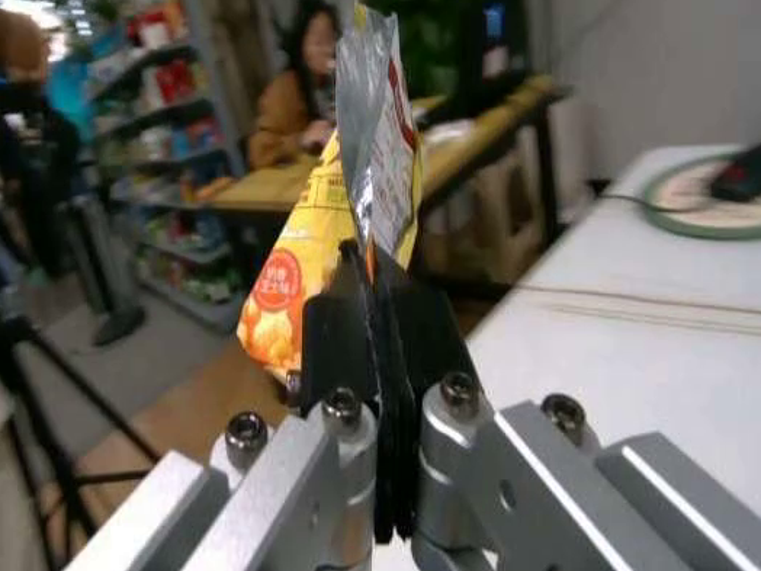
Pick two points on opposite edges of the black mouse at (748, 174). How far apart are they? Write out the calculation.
Real span: about 5.4 cm
Opposite edges: (737, 154), (759, 193)
Apparent span = sqrt((759 - 737)^2 + (193 - 154)^2) = 45 px
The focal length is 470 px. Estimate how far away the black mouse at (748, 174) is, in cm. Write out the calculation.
Distance from the camera = focal length * real span / apparent span = 470 * 5.4 / 45 = 56.4 cm
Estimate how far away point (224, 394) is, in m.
2.251
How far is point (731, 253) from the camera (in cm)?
52.2
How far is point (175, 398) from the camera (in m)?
2.417
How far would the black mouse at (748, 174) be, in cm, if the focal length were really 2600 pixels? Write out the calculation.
Distance from the camera = focal length * real span / apparent span = 2600 * 5.4 / 45 = 312.0 cm
